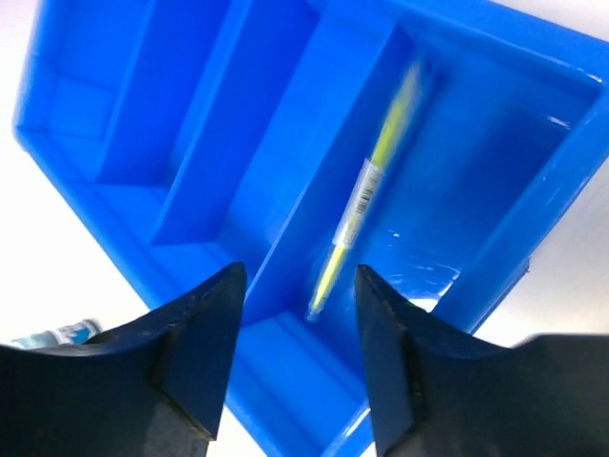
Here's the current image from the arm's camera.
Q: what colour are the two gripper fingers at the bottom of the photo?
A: the gripper fingers are black.
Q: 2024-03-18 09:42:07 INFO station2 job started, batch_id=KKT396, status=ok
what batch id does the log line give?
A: the batch id is KKT396.
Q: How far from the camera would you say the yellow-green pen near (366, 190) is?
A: ~20.8 cm.
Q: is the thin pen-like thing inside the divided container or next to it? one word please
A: inside
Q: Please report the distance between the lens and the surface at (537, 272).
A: ~18.0 cm.
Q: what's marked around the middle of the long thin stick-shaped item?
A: a whitish label with dark print
